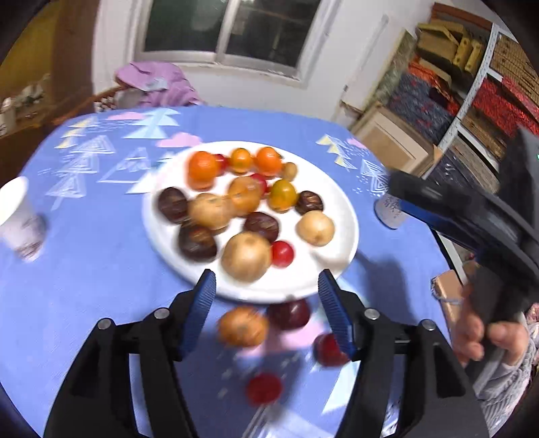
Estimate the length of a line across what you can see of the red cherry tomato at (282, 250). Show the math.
Real size ≈ 2.8 cm
Endpoints: (282, 240), (283, 268)
Apparent size = √((283 − 282)² + (268 − 240)²) = 28 px
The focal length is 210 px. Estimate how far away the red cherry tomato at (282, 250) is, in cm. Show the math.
Depth = focal length × real size ÷ apparent size = 210 × 2.8 ÷ 28 = 21.0 cm
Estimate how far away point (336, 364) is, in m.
0.148
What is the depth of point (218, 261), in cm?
18.9
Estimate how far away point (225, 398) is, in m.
0.126
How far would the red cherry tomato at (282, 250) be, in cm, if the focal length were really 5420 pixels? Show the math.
Depth = focal length × real size ÷ apparent size = 5420 × 2.8 ÷ 28 = 542.0 cm
